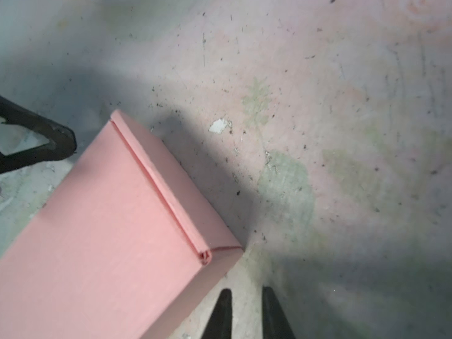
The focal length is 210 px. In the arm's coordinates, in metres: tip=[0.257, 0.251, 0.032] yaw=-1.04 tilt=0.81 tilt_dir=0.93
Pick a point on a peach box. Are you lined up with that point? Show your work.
Peach box: at (121, 255)
Spot straight below the gripper: (258, 288)
Error right in the picture ≈ -0.056 m
Error up in the picture ≈ 0.018 m
Picture right, in the arm's axes = (cos(yaw), sin(yaw)) = (cos(-1.04), sin(-1.04)) = (0.506, -0.862)
Picture up, in the arm's axes = (-sin(yaw), cos(yaw)) = (0.862, 0.506)
Move = error right × picture right + error up × picture up = -0.056 × (0.506, -0.862) + 0.018 × (0.862, 0.506) = (-0.013, 0.057) m
New position = tip + move = (0.257, 0.251) + (-0.013, 0.057) = (0.244, 0.308) m
Length of the move = √((-0.013)² + 0.057²) = 0.058 m
Lined up (within 0.02 m)? 0.058 ≥ 0.02, so no
